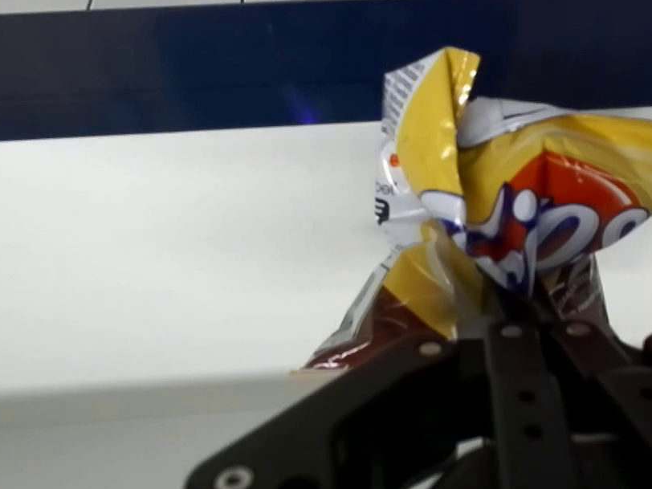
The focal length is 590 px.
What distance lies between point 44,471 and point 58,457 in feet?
0.04

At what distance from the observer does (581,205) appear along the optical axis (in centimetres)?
13.8

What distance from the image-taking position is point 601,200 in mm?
137

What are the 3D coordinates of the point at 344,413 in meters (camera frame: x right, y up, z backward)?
(0.003, -0.028, -0.099)

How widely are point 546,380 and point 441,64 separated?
82mm

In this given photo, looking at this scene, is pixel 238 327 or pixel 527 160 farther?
pixel 238 327

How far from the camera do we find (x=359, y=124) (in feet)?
0.70

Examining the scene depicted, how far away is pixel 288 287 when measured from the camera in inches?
12.29

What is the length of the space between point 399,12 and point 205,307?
0.18m

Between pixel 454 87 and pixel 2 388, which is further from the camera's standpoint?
pixel 2 388

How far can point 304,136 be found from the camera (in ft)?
0.72

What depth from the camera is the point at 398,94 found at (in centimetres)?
15.4

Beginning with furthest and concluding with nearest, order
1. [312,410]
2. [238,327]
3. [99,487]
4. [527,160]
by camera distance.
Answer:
1. [99,487]
2. [238,327]
3. [527,160]
4. [312,410]

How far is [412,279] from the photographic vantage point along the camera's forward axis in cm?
15.9

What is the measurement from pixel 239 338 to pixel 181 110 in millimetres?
176

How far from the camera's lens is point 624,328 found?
36.3 centimetres

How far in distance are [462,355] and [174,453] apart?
394 millimetres

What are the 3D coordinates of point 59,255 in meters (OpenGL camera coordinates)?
(-0.120, -0.005, -0.285)

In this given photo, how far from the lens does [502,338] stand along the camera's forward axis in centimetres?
11.3

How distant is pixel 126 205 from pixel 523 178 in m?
0.17

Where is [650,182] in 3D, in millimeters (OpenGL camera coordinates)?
(80, 15, -136)

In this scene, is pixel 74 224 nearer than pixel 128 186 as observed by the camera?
No

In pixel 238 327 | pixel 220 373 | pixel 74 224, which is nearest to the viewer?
pixel 74 224
